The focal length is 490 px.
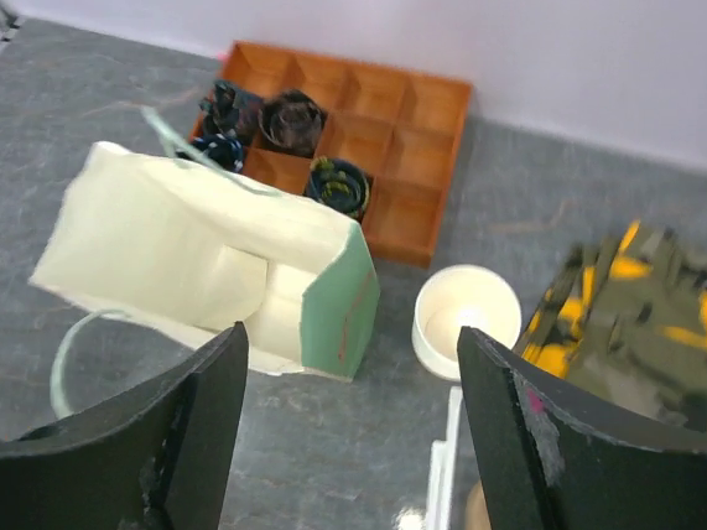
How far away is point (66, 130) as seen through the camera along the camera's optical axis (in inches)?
28.10

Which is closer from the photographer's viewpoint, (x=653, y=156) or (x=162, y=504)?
(x=162, y=504)

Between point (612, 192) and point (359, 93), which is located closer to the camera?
point (612, 192)

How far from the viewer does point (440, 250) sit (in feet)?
2.015

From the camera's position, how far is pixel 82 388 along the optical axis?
571 mm

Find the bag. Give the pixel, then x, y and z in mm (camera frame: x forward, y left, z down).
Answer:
[202,261], at (565, 175, -4)

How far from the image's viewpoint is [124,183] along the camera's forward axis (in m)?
0.368

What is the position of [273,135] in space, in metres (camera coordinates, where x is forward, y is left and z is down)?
(0.613, 0.101, -0.163)

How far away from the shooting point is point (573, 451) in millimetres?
69

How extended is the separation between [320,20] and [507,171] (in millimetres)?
322

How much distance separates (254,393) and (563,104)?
1.766ft

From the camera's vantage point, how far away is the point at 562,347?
21.62 inches

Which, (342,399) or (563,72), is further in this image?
(563,72)

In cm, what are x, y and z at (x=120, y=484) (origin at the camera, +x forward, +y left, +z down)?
(6.8, 3.3, 3.1)

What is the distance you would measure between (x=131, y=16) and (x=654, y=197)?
805 mm

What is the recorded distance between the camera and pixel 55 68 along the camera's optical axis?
76.1 centimetres

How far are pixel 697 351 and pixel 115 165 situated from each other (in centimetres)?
59.4

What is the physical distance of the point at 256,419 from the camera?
548 millimetres
